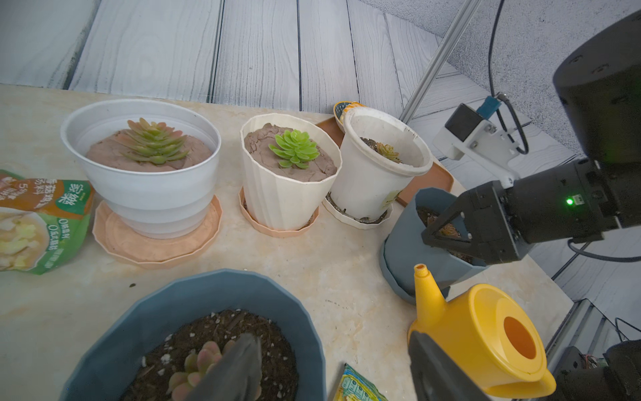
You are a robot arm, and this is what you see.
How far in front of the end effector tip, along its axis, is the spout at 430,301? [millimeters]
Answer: 137
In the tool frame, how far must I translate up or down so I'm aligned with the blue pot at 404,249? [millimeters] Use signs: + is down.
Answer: 104
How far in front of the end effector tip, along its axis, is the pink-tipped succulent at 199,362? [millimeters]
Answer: 39
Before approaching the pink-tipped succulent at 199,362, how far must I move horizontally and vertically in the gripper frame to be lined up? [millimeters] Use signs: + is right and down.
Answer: -96, 80
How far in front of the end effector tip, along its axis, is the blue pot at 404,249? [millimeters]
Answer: 205
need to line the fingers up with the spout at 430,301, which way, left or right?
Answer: right
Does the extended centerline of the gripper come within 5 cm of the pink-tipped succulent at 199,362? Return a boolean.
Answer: False
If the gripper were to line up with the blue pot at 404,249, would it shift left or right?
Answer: right
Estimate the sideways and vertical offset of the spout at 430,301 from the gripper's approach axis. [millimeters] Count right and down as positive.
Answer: 125, 127
